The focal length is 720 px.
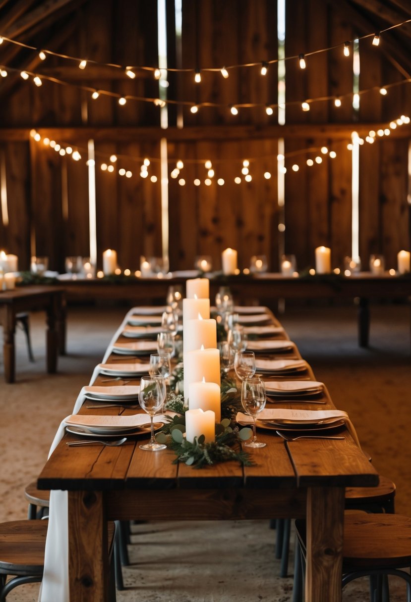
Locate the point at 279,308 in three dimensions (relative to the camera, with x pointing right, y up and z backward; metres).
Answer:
(1.02, -0.11, -9.96)

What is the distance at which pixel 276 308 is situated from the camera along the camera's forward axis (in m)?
9.56

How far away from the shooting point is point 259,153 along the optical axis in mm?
9609

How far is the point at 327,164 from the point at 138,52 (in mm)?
2910

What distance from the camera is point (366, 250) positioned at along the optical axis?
9773 mm

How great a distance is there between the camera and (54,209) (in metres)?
9.83

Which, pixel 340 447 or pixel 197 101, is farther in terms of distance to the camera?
pixel 197 101

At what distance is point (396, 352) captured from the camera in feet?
22.3

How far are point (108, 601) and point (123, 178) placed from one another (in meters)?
8.23

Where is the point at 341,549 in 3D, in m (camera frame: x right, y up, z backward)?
(0.32, -0.59, -1.71)

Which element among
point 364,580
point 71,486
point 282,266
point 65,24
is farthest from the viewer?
point 65,24

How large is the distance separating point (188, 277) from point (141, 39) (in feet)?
14.9

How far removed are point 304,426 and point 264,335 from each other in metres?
1.69

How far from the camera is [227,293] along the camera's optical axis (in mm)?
4027

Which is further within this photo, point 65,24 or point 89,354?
point 65,24

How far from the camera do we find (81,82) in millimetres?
9391

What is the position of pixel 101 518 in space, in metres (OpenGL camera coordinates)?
(-0.24, -0.51, -1.68)

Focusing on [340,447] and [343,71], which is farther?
[343,71]

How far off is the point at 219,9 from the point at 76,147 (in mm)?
2612

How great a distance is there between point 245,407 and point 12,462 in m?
2.26

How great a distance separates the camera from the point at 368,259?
9.75m

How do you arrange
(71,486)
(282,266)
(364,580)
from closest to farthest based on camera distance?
(71,486) < (364,580) < (282,266)

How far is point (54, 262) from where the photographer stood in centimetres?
986
